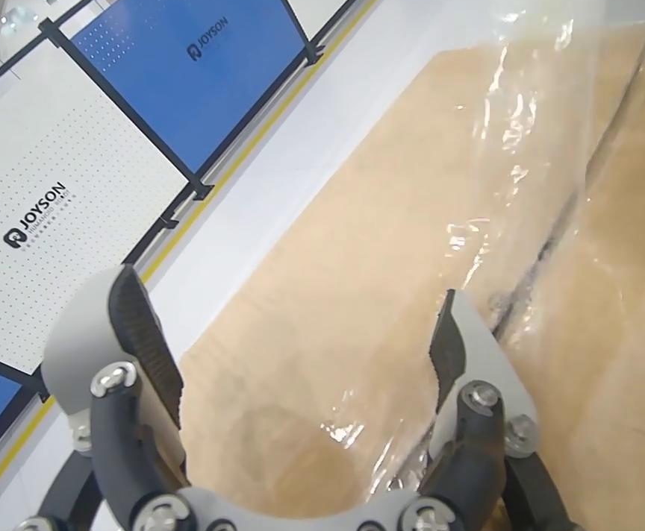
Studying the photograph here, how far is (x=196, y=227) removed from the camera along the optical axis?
203.3 centimetres

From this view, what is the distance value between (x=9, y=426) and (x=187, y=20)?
245.3 centimetres

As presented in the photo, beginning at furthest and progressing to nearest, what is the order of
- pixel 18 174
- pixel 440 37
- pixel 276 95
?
pixel 276 95
pixel 440 37
pixel 18 174

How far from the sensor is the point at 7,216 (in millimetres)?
1544

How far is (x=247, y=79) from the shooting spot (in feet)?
7.807

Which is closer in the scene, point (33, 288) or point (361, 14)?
point (33, 288)

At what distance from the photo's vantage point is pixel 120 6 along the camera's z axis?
1.786 m

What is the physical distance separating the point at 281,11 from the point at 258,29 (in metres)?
0.243

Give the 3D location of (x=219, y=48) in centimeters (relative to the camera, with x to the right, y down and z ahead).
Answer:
(-63.6, -135.0, 220.9)

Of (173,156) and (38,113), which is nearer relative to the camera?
(38,113)

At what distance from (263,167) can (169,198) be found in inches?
23.98

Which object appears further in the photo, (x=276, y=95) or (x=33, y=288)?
(x=276, y=95)

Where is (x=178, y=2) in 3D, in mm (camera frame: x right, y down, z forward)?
(-815, -1498, 1992)

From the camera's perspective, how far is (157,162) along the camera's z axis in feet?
6.652

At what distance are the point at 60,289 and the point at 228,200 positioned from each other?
3.345ft

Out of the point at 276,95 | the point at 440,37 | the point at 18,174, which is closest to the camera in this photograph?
the point at 18,174

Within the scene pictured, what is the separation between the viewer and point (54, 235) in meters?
1.691

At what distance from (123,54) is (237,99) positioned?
2.374 ft

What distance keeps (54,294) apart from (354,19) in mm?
2908

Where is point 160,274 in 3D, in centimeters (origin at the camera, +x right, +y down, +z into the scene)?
(-89.4, 4.5, 190.6)

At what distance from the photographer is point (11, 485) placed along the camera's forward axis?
1396 millimetres

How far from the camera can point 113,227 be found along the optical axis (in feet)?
6.212

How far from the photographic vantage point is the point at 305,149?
76.50 inches
